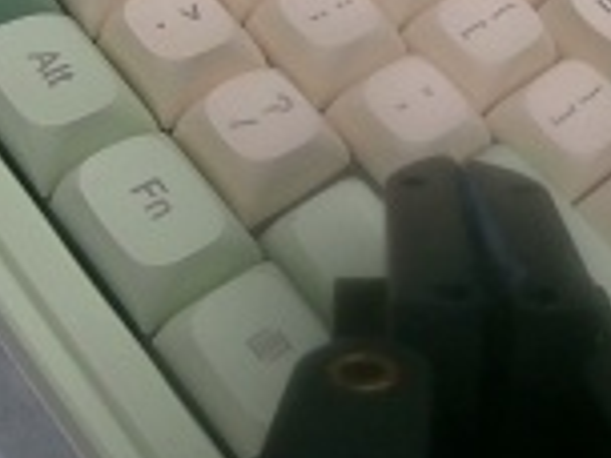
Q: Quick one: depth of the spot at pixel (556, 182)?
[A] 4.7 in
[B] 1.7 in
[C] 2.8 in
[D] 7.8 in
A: [A] 4.7 in
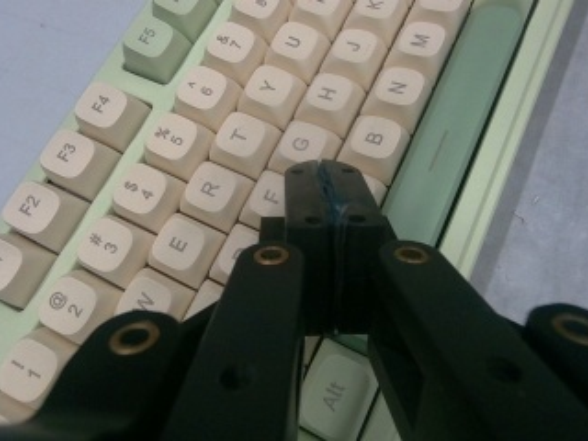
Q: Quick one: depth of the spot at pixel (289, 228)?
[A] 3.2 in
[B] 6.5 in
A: [A] 3.2 in
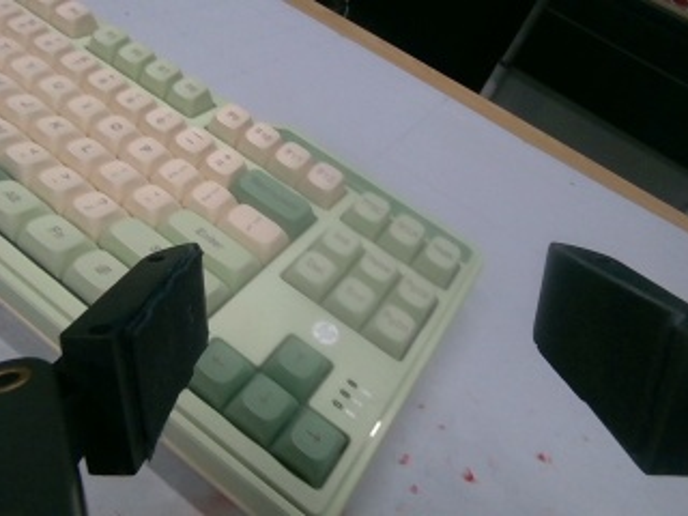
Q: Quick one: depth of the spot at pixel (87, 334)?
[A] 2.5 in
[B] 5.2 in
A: [A] 2.5 in
